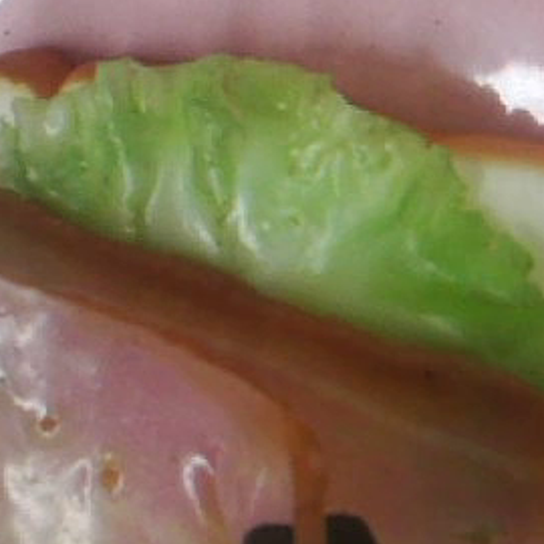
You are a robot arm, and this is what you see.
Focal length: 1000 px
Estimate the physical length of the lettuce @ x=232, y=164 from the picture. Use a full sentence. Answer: Judging from the image, the lettuce @ x=232, y=164 is about 79 mm long.
